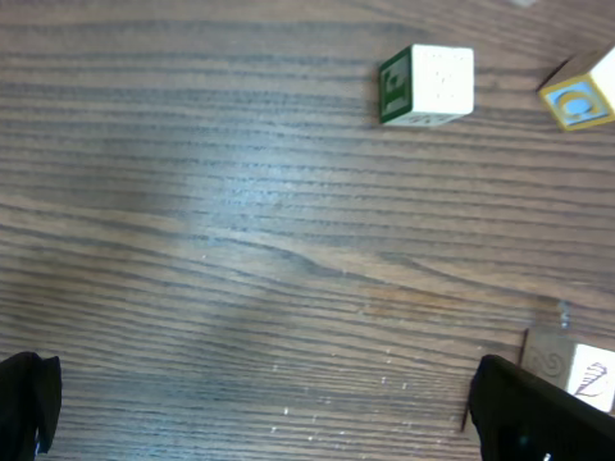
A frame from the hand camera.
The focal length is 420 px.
In which lateral direction, left or right, does the block at x=426, y=76 sit relative to the gripper?

right

Still short of the block at x=426, y=76 after the jaws advance 53 mm straight ahead? Answer yes or no.

yes

In the camera on the hand, the block at x=426, y=76 is how much up or down from the gripper center line?

Approximately 53 mm up.

